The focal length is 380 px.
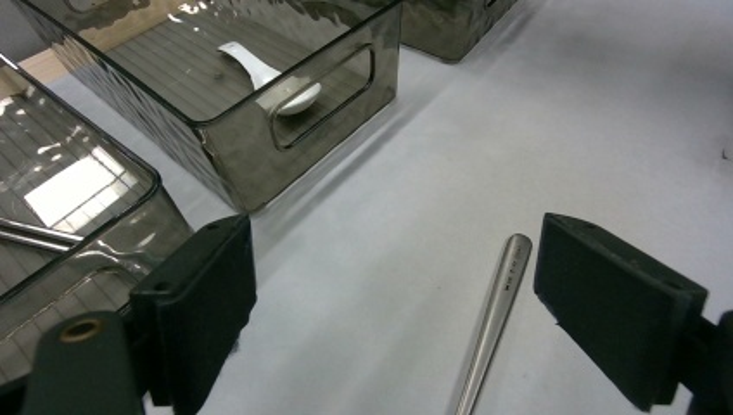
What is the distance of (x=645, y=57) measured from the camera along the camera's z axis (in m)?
0.309

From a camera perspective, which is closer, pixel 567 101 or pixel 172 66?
pixel 567 101

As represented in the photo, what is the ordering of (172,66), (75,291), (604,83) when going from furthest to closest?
(172,66) → (604,83) → (75,291)

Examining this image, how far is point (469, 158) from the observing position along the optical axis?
0.822 feet

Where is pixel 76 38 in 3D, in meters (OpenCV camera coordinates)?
(-0.165, -0.096, 0.212)

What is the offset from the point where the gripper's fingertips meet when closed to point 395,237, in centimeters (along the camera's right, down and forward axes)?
(0.7, 1.0, 10.4)

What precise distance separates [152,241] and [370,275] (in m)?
0.106

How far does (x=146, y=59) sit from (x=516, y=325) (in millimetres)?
354

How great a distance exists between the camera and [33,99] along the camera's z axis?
11.59 inches

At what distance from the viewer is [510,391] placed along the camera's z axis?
0.554 ft

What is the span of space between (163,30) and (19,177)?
0.184 m

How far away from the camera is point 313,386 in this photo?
0.172 m

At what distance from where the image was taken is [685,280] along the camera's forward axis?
6.5 cm

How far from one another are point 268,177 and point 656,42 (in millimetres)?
347

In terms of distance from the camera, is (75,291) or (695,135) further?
(695,135)

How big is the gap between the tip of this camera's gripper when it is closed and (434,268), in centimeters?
9.9

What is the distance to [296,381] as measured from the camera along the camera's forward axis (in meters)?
0.174

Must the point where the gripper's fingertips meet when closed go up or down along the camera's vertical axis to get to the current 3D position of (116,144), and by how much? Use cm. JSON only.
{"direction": "up", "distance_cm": 3.5}

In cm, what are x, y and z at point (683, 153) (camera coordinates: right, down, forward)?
(21.2, -3.7, 24.8)

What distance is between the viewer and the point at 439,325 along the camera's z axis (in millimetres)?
187

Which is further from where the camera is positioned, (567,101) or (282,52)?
(282,52)

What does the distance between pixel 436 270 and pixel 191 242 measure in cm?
14.8

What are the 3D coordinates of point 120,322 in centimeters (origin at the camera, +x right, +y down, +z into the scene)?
(-4.1, 1.9, 6.2)

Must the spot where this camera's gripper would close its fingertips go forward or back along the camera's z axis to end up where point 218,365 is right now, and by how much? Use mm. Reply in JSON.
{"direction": "back", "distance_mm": 37}

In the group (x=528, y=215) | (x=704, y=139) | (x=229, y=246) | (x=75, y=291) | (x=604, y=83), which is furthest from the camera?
(x=604, y=83)

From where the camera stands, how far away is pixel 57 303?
13.7 centimetres

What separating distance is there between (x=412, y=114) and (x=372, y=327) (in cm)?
15.9
